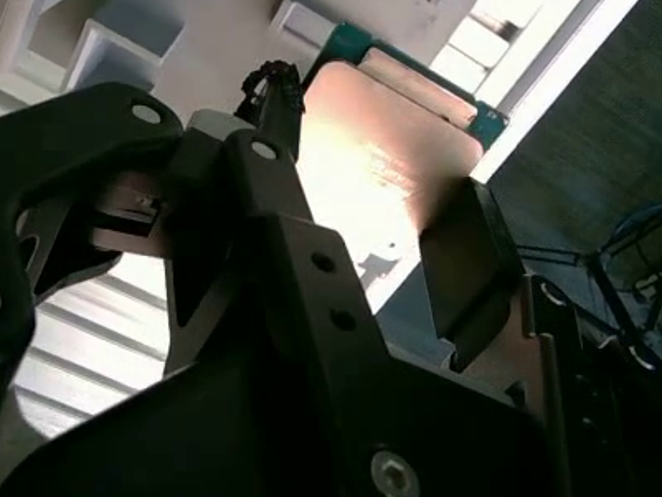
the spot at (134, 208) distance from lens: 10.9 centimeters
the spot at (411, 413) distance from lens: 7.5 centimeters
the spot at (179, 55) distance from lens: 30.2 centimeters
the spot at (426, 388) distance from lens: 8.8 centimeters
